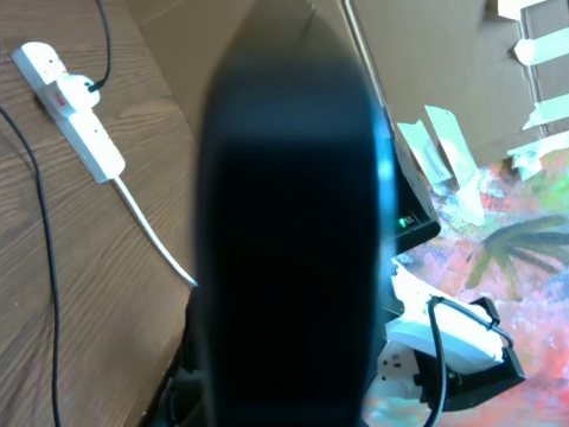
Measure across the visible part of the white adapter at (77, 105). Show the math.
True size: about 6.8 cm
Endpoints: (56, 120), (97, 92)
Size in pixels = sqrt((97 - 56)^2 + (120 - 92)^2) = 50 px
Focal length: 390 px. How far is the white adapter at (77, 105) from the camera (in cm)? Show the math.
Distance = focal length * true size / size in pixels = 390 * 6.8 / 50 = 53.0 cm
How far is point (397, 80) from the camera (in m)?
0.854
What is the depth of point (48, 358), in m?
0.422
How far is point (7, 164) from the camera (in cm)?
45.2
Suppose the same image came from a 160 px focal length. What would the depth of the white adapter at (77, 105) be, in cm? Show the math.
Distance = focal length * true size / size in pixels = 160 * 6.8 / 50 = 21.8 cm
